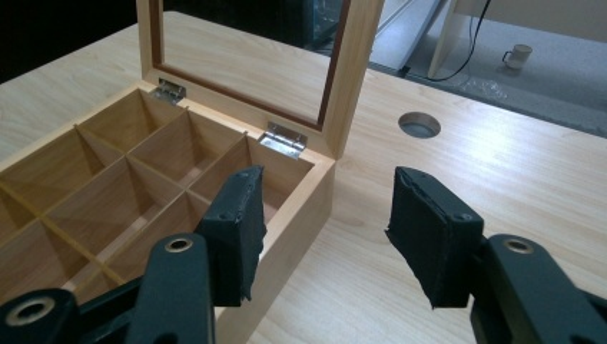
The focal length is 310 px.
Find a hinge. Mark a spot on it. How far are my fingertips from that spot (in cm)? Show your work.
Where the fingertips would meet: at (327, 190), depth ≈ 11.2 cm
Hinge: at (281, 139), depth ≈ 25.6 cm
Forward = object depth − fingertip depth = 25.6 − 11.2 = 14.4 cm
Right of the fingertips ≈ -2.7 cm
Down from the fingertips ≈ -3.3 cm
Distance = √(forward² + right² + down²) = √(14.4² + (-2.7)² + (-3.3)²) = 15.0 cm
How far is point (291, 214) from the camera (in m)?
0.208
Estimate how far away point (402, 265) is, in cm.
25.9
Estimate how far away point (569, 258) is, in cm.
25.9
